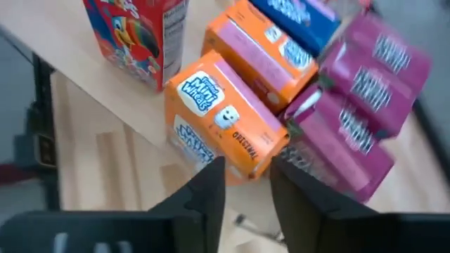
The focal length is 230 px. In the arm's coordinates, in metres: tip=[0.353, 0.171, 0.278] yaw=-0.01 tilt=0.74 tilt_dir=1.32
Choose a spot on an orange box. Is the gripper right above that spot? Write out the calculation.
Orange box: pixel (272, 63)
Spot straight below the gripper: (240, 173)
Offset right in the image ~ 0.019 m
Offset up in the image ~ 0.067 m
Image right, in the arm's axes = (cos(yaw), sin(yaw)) = (cos(-0.01), sin(-0.01)) = (1.000, -0.010)
Image up, in the arm's axes = (-sin(yaw), cos(yaw)) = (0.010, 1.000)
Move = offset right * image right + offset up * image up = 0.019 * (1.000, -0.010) + 0.067 * (0.010, 1.000) = (0.020, 0.067) m
Goal = tip + move = (0.353, 0.171) + (0.020, 0.067) = (0.373, 0.238) m
Distance to move = sqrt(0.020**2 + 0.067**2) = 0.070 m
Lined up (within 0.02 m)? 0.070 >= 0.02, so no
